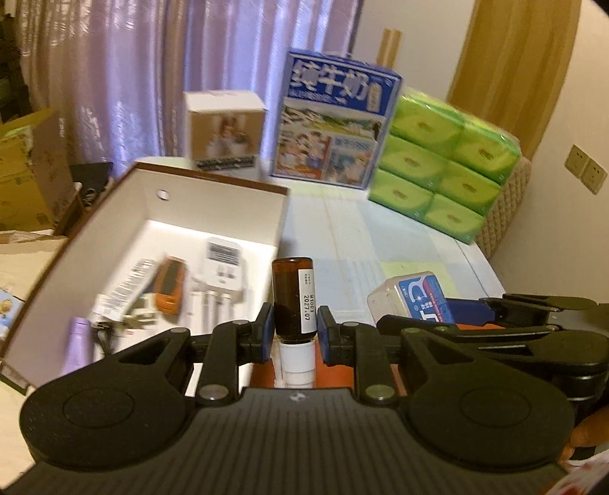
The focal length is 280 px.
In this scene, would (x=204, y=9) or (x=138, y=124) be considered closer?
(x=204, y=9)

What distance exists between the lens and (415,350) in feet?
0.257

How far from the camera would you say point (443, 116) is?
17.08 inches

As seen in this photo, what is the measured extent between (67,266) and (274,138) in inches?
17.66

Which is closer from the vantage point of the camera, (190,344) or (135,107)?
(190,344)

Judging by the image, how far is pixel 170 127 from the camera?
124.9 cm

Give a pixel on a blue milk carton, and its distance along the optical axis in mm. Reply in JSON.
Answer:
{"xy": [335, 122], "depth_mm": 532}

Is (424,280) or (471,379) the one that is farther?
(424,280)

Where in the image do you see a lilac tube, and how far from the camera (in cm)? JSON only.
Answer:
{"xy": [78, 342], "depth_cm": 25.0}

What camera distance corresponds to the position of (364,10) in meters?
0.955

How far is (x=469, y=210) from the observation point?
51.7 cm

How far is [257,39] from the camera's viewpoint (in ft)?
3.497

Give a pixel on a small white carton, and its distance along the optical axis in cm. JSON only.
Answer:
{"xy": [224, 131], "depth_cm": 43.7}

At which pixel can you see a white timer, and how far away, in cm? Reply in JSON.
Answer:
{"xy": [224, 262], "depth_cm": 37.2}

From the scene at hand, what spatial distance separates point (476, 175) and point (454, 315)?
0.413 m

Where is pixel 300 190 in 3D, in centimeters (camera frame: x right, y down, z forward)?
(0.6, -10.9, 60.2)

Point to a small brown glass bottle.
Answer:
(293,297)

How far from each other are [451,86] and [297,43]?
2.758 feet

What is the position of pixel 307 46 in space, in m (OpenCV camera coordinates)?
(0.047, -0.918, 1.112)

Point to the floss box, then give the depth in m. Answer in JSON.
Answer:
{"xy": [413, 299], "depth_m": 0.178}

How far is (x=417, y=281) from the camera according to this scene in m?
0.189

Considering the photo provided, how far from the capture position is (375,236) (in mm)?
534

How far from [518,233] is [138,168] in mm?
1184
